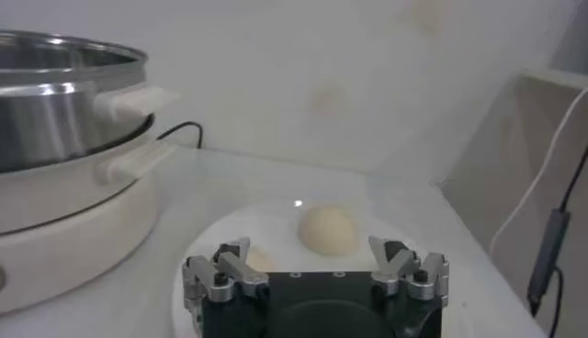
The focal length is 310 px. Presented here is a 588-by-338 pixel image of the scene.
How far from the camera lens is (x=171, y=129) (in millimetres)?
583

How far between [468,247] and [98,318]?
48.5 centimetres

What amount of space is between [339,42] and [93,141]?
433 mm

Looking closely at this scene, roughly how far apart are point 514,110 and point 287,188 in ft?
1.518

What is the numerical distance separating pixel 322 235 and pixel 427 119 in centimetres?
34.8

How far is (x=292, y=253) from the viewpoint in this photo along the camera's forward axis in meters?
0.393

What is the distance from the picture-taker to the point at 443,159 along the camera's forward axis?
2.083 ft

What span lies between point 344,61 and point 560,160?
19.16 inches

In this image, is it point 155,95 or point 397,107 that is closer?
point 155,95

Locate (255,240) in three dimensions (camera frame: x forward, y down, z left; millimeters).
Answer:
(401, 89, 55)

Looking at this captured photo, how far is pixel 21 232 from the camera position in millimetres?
252

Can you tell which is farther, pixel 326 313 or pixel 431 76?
pixel 431 76

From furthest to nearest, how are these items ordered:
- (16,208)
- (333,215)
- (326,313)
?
(333,215) → (16,208) → (326,313)

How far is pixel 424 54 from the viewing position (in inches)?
21.61

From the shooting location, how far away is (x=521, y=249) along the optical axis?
708 millimetres

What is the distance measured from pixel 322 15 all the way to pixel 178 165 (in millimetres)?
379

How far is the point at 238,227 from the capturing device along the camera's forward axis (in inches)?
15.96

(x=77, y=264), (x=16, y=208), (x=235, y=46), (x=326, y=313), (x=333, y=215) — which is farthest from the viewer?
(x=235, y=46)

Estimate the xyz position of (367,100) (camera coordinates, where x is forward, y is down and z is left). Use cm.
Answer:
(59.1, -14.0, -13.5)

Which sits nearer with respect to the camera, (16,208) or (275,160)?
(16,208)

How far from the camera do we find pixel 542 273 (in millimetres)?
414

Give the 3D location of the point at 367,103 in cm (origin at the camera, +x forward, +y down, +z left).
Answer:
(59.4, -13.5, -13.6)

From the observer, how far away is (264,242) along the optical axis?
403 millimetres
